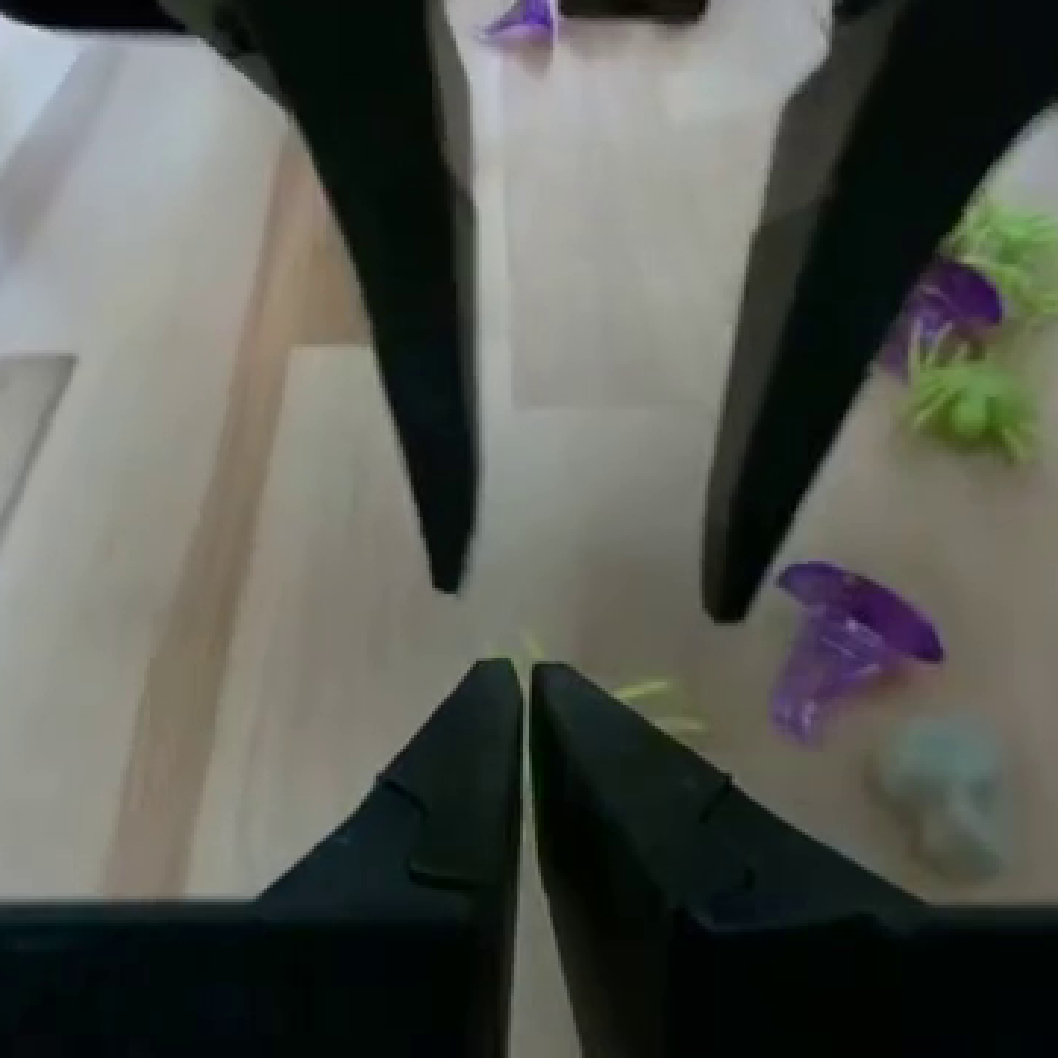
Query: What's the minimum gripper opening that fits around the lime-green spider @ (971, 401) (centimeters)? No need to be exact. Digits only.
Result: 2
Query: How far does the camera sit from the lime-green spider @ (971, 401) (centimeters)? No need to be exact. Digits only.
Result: 16
